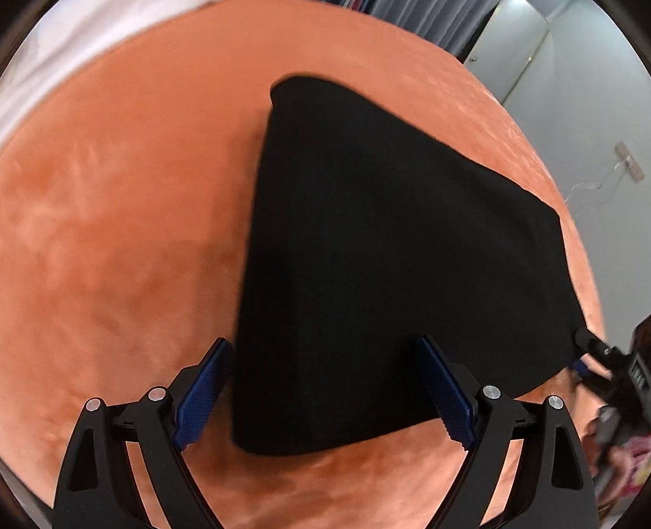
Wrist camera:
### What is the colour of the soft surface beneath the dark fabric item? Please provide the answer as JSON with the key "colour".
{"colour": "orange"}

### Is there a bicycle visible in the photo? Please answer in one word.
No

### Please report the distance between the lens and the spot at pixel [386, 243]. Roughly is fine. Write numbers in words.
Fifteen centimetres

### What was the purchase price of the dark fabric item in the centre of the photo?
The purchase price of the dark fabric item cannot be determined from the photo.

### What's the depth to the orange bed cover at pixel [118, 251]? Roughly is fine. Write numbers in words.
Twelve centimetres

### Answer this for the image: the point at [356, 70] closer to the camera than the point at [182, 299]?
No

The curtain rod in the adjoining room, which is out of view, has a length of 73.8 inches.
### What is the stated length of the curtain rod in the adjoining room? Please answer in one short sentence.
The stated length of the curtain rod is 73.8 inches.

